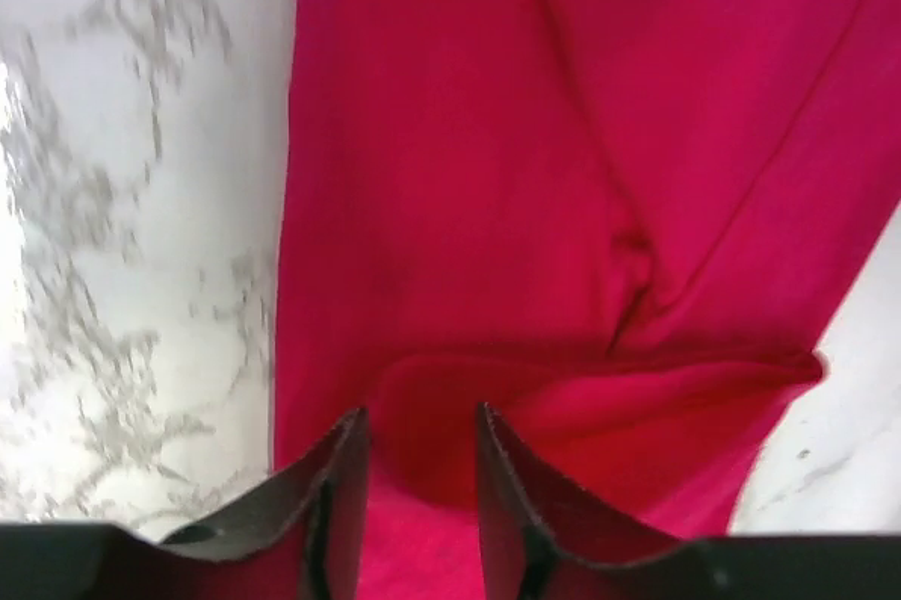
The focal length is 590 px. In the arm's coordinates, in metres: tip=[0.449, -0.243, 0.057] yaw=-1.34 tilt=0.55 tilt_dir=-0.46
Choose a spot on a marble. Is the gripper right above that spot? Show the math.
Marble: at (109, 111)
Spot straight below the gripper: (376, 356)
Gap right in the image ≈ -0.058 m
Gap up in the image ≈ 0.072 m
Image right, in the arm's axes = (cos(yaw), sin(yaw)) = (cos(-1.34), sin(-1.34)) = (0.229, -0.973)
Image up, in the arm's axes = (-sin(yaw), cos(yaw)) = (0.973, 0.229)
Move = gap right * image right + gap up * image up = -0.058 * (0.229, -0.973) + 0.072 * (0.973, 0.229) = (0.057, 0.073) m
Target = tip + move = (0.449, -0.243) + (0.057, 0.073) = (0.506, -0.170) m
Distance to move = sqrt(0.057^2 + 0.073^2) = 0.093 m
Lined up (within 0.02 m)? 0.093 >= 0.02, so no
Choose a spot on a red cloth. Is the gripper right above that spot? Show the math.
Red cloth: at (590, 206)
Spot straight below the gripper: (376, 356)
Gap right in the image ≈ 0.069 m
Gap up in the image ≈ 0.040 m
Image right, in the arm's axes = (cos(yaw), sin(yaw)) = (cos(-1.34), sin(-1.34)) = (0.229, -0.973)
Image up, in the arm's axes = (-sin(yaw), cos(yaw)) = (0.973, 0.229)
Move = gap right * image right + gap up * image up = 0.069 * (0.229, -0.973) + 0.040 * (0.973, 0.229) = (0.055, -0.058) m
Target = tip + move = (0.449, -0.243) + (0.055, -0.058) = (0.504, -0.301) m
Distance to move = sqrt(0.055^2 + (-0.058)^2) = 0.080 m
Lined up (within 0.02 m)? 0.080 >= 0.02, so no
